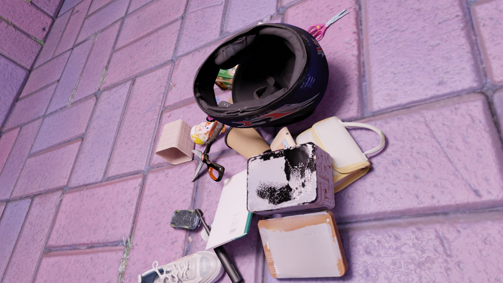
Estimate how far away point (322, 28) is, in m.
1.036
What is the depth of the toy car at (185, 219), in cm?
100.8
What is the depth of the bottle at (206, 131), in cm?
109.7
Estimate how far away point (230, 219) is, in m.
0.894
